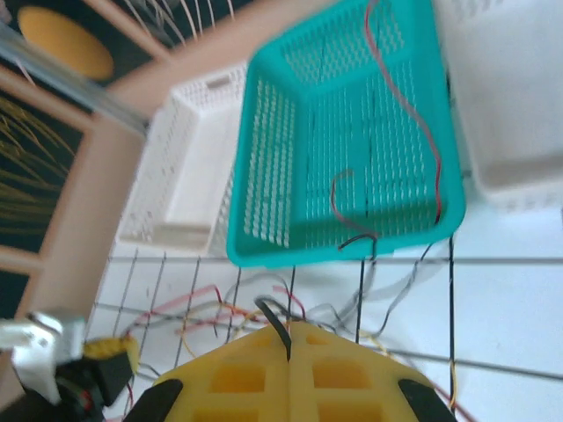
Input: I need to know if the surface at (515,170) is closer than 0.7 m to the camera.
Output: Yes.
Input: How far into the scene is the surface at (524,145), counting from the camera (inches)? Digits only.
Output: 14.2
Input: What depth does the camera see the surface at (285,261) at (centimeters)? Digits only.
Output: 36.4
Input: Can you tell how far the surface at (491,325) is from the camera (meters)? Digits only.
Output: 0.327
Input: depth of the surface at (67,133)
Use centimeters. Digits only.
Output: 80.7
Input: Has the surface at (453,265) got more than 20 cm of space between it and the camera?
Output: Yes.
